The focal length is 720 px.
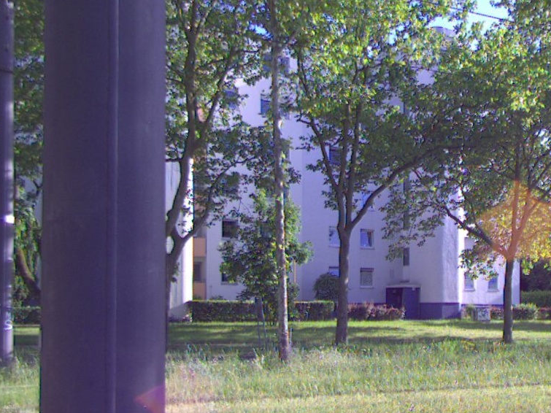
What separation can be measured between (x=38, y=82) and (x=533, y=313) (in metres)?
55.5

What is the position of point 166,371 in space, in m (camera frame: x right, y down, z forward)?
(-2.03, 3.02, 13.80)

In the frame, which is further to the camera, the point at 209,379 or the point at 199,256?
the point at 199,256

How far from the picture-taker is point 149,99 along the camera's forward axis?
2.10 m

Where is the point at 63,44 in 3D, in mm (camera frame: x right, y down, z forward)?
(-514, -376, 1949)

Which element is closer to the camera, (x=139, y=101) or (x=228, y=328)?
(x=139, y=101)

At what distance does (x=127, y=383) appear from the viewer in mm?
10975

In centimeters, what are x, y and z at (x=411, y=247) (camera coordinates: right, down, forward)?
(1003, 286, 5240)

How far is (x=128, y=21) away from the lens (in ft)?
6.60

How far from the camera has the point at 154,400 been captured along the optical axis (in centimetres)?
998

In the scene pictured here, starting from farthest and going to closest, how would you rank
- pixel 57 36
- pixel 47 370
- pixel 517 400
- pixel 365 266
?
pixel 365 266, pixel 47 370, pixel 517 400, pixel 57 36

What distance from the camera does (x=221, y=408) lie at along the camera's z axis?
336 inches

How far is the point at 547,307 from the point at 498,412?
1943 inches

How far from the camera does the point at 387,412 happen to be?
27.7 ft

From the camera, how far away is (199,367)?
11835 mm

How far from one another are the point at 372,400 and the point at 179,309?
110 feet

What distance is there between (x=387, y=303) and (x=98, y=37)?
46363mm

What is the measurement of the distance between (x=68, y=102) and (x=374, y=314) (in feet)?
150

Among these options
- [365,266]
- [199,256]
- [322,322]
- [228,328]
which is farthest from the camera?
[365,266]

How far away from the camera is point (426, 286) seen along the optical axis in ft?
165

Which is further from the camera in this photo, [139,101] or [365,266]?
[365,266]

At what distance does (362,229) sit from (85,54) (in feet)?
175

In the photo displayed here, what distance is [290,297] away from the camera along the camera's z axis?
43836mm
